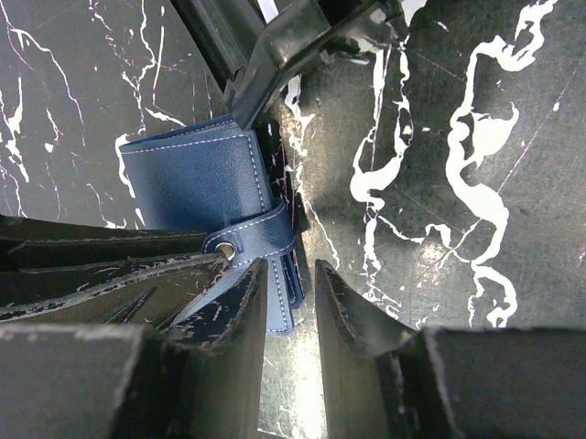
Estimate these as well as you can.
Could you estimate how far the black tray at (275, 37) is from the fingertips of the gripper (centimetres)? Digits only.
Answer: 9.6
